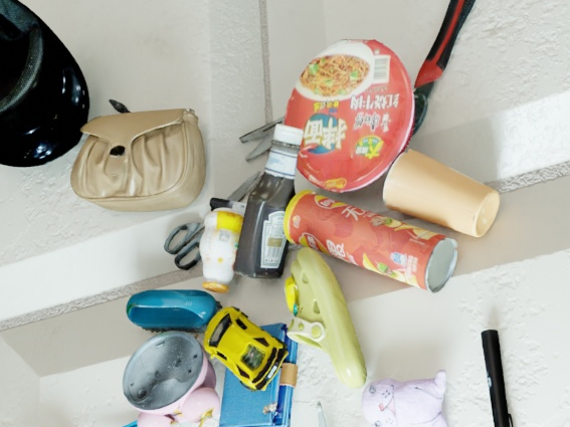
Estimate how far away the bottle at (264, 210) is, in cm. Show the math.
Edge pixels: (284, 124), (256, 278)
True size ≈ 19.9 cm
Apparent size = √((284 − 256)² + (278 − 124)²) = 157 px
Focal length ≈ 920 px
Distance from the camera = focal length × true size ÷ apparent size = 920 × 19.9 ÷ 157 = 116.6 cm
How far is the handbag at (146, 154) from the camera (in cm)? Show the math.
Edge pixels: (71, 169), (206, 169)
True size ≈ 19.4 cm
Apparent size = 206 − 71 = 135 px
Distance from the camera = focal length × true size ÷ apparent size = 920 × 19.4 ÷ 135 = 132.2 cm
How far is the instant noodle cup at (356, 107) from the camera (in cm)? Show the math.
Edge pixels: (349, 39), (349, 192)
True size ≈ 19.4 cm
Apparent size = 192 − 39 = 153 px
Distance from the camera = focal length × true size ÷ apparent size = 920 × 19.4 ÷ 153 = 116.7 cm
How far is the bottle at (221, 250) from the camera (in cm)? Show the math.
Edge pixels: (225, 207), (211, 292)
True size ≈ 11.4 cm
Apparent size = √((225 − 211)² + (292 − 207)²) = 86 px
Distance from the camera = focal length × true size ÷ apparent size = 920 × 11.4 ÷ 86 = 122.0 cm
